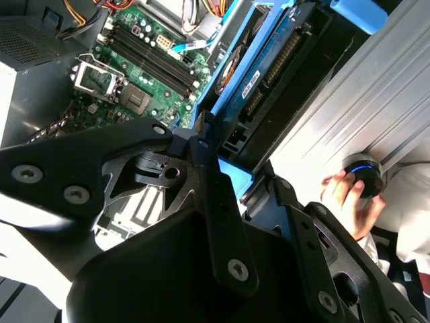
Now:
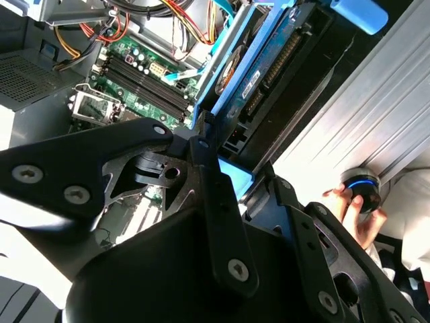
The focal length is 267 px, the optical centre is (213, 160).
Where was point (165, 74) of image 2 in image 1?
[172, 46]
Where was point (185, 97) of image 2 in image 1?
[191, 72]
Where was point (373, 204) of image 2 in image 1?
[374, 191]
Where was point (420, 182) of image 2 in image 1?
[417, 176]
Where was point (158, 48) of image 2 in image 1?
[165, 20]
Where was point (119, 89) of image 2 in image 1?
[123, 62]
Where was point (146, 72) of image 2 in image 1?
[153, 44]
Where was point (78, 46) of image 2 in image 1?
[84, 13]
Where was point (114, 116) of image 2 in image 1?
[117, 90]
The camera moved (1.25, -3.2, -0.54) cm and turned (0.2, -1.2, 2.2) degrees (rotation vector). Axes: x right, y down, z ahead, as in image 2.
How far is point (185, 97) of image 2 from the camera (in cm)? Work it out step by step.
Same point in image 1: (191, 72)
Lens distortion: small
Corrected for the turn = (191, 72) rotated by (-0.2, 1.2, -2.2) degrees = (193, 74)
Parallax in y = 74 − 97 = -23 px
Pixels from centre = 74 − 160 = -86 px
Depth = (focal length × move down − pixels from centre × move ahead) / parallax = (267 × (-3.2) − (-86) × (-0.54)) / (-23) = (-854.4 − 46.44) / (-23) = -900.84 / (-23) = 39.2 cm
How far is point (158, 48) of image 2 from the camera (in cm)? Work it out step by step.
Same point in image 1: (165, 20)
Lens distortion: small
Corrected for the turn = (165, 20) rotated by (-0.2, 1.2, -2.2) degrees = (166, 24)
Parallax in y = 24 − 48 = -24 px
Pixels from centre = 24 − 160 = -136 px
Depth = (focal length × move down − pixels from centre × move ahead) / parallax = (267 × (-3.2) − (-136) × (-0.54)) / (-24) = (-854.4 − 73.44) / (-24) = -927.84 / (-24) = 38.7 cm
